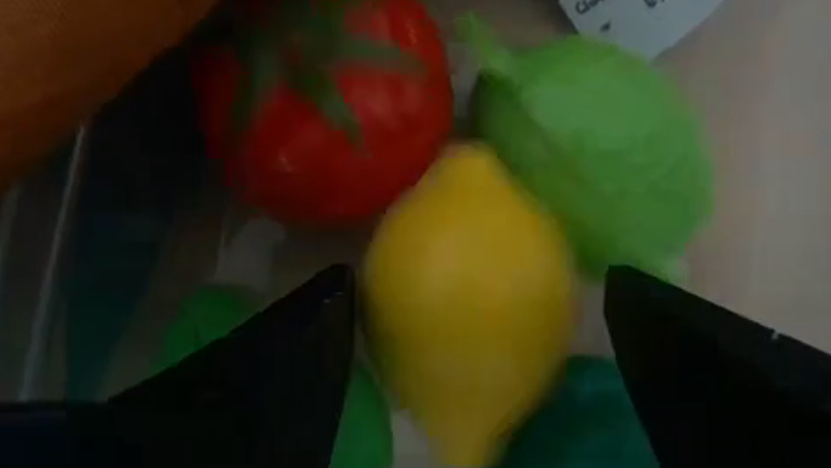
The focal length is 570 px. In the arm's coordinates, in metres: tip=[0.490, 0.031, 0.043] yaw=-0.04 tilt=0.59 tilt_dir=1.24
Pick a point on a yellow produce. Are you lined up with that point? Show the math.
Yellow produce: pixel (468, 274)
Where the gripper would land: (483, 296)
Error right in the image: about -0.004 m
Error up in the image: about 0.005 m
Image right, in the arm's axes = (cos(yaw), sin(yaw)) = (cos(-0.04), sin(-0.04)) = (0.999, -0.040)
Image up, in the arm's axes = (-sin(yaw), cos(yaw)) = (0.040, 0.999)
Move = error right * image right + error up * image up = -0.004 * (0.999, -0.040) + 0.005 * (0.040, 0.999) = (-0.004, 0.005) m
Target = tip + move = (0.490, 0.031) + (-0.004, 0.005) = (0.486, 0.036) m
Length of the move = sqrt((-0.004)^2 + 0.005^2) = 0.006 m
Lined up (within 0.02 m)? 0.006 < 0.02, so yes
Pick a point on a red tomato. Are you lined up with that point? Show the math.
Red tomato: pixel (320, 176)
Where the gripper would land: (483, 296)
Error right in the image: about -0.032 m
Error up in the image: about 0.023 m
Image right, in the arm's axes = (cos(yaw), sin(yaw)) = (cos(-0.04), sin(-0.04)) = (0.999, -0.040)
Image up, in the arm's axes = (-sin(yaw), cos(yaw)) = (0.040, 0.999)
Move = error right * image right + error up * image up = -0.032 * (0.999, -0.040) + 0.023 * (0.040, 0.999) = (-0.031, 0.024) m
Target = tip + move = (0.490, 0.031) + (-0.031, 0.024) = (0.459, 0.055) m
Length of the move = sqrt((-0.031)^2 + 0.024^2) = 0.039 m
Lined up (within 0.02 m)? 0.039 >= 0.02, so no
